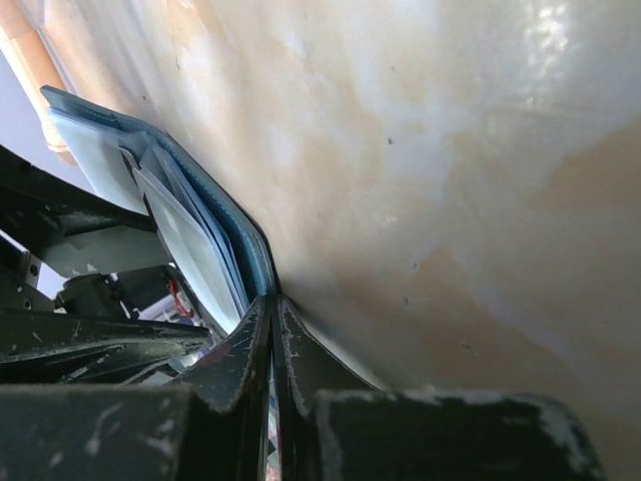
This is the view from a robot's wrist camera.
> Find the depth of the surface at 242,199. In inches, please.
approx. 4.9in
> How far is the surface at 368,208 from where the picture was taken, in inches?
approx. 2.7in
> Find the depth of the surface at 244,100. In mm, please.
approx. 85mm
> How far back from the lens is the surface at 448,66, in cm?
approx. 4.2cm
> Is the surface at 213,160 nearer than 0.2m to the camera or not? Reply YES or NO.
YES
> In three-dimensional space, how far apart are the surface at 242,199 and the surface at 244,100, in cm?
approx. 4.3cm
